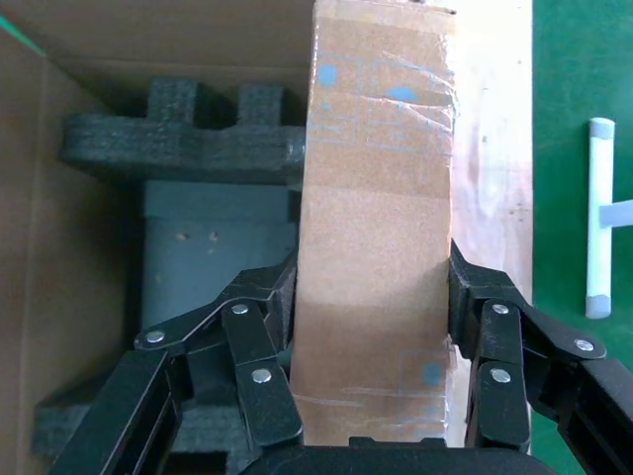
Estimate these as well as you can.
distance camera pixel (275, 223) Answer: 19.3 inches
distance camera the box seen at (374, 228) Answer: 5.6 inches
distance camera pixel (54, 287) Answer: 16.1 inches
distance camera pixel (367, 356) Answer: 5.4 inches
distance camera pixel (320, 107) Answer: 5.7 inches
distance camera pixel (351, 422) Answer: 5.3 inches
